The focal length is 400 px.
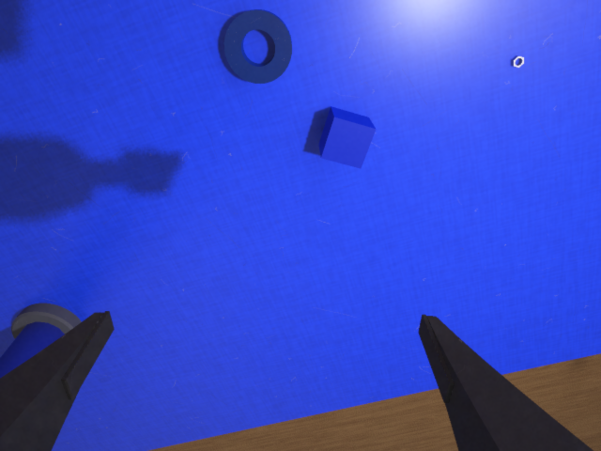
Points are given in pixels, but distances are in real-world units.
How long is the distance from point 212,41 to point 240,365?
453 mm

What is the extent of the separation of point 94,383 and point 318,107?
1.801 feet

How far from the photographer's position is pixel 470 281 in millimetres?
542

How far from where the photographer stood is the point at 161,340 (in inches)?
23.11

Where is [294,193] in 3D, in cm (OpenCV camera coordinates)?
(-0.7, -3.8, 47.1)

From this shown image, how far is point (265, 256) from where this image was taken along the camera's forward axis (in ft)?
1.69

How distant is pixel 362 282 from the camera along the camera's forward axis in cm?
53.9

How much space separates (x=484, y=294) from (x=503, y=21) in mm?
342

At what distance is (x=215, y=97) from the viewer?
0.41m

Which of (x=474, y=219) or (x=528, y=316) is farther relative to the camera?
(x=528, y=316)

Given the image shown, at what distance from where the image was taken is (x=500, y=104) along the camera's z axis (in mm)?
424

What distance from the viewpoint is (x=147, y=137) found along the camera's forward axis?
43.5 cm

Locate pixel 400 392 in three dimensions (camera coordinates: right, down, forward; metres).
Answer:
(0.163, 0.272, 0.654)

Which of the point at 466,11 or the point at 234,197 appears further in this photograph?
the point at 234,197

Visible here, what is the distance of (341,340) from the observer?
593 millimetres

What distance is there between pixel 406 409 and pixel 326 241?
4.994 ft

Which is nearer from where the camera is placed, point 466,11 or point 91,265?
point 466,11

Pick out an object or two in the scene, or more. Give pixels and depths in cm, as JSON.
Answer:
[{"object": "nut", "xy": [520, 62], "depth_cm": 40.1}, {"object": "cube", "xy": [346, 137], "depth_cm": 39.5}]
